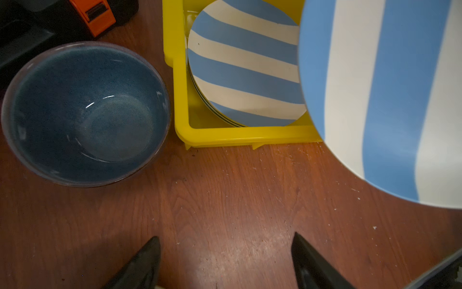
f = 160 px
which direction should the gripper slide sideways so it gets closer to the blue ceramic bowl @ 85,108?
Left.

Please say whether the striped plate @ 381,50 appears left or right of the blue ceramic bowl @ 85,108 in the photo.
Right.

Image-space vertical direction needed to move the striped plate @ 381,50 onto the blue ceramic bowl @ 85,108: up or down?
Down.

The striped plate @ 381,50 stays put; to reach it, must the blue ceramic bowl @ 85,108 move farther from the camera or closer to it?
Closer.

